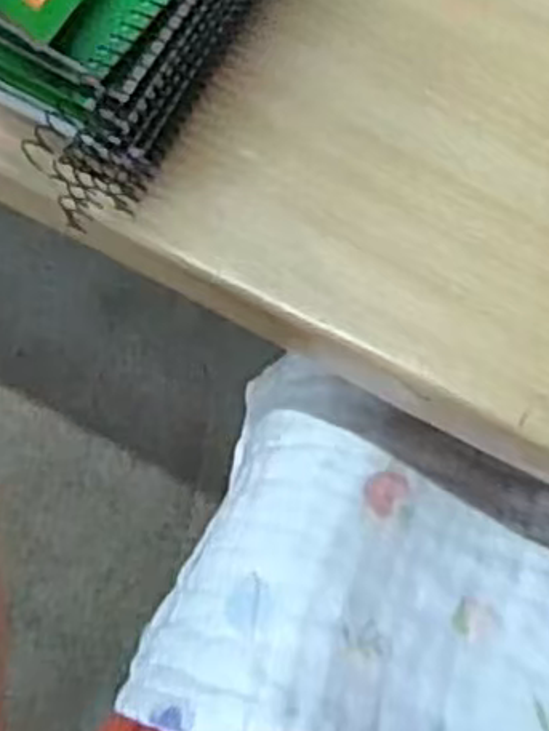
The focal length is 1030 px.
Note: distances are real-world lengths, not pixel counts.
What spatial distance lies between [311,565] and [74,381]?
2.863 ft

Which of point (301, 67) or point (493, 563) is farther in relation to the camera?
point (493, 563)

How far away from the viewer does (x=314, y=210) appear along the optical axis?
457mm

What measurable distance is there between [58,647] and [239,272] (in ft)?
3.305

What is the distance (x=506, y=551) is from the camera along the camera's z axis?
0.598m

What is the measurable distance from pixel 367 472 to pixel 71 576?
2.840 ft

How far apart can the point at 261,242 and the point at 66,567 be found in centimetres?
99.2

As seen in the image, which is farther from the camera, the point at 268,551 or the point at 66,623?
the point at 66,623

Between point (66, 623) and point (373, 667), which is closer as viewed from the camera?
point (373, 667)

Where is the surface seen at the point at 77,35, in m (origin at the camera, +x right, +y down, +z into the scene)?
(-0.072, -0.120, 0.369)

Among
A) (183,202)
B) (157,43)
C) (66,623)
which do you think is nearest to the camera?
(157,43)

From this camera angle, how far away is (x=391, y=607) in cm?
56.8

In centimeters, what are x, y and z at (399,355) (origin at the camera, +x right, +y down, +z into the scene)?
(5.4, -0.4, 44.4)

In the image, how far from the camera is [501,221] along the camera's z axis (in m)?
0.455

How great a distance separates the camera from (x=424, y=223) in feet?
1.497

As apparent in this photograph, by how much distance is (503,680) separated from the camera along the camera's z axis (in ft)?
1.870

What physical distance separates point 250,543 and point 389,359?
0.576 feet

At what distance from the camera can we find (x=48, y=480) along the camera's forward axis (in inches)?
53.80

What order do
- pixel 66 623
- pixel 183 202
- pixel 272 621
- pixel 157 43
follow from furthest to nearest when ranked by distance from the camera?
pixel 66 623, pixel 272 621, pixel 183 202, pixel 157 43

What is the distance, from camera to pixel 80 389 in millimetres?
1382

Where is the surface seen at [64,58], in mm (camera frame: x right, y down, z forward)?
(-76, -111, 367)

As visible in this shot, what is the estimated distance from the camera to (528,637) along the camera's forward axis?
0.576m

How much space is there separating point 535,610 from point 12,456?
90.5 centimetres
